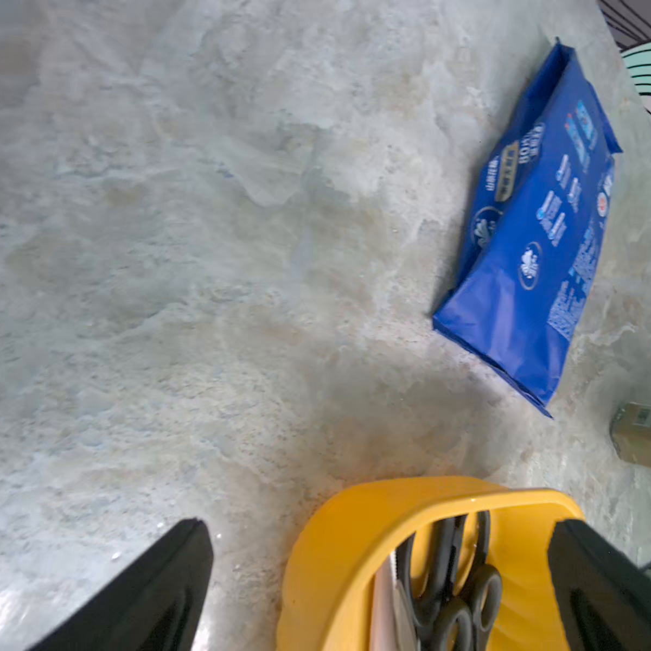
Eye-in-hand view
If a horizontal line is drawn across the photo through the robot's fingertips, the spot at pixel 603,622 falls below it.
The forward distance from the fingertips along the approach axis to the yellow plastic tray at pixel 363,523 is 3.2cm.
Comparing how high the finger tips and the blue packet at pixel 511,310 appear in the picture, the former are lower.
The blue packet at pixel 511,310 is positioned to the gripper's right.
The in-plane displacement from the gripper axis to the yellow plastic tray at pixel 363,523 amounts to 0.6cm to the left and 3.6cm down.
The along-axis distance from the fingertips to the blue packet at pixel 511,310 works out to 14.3cm.
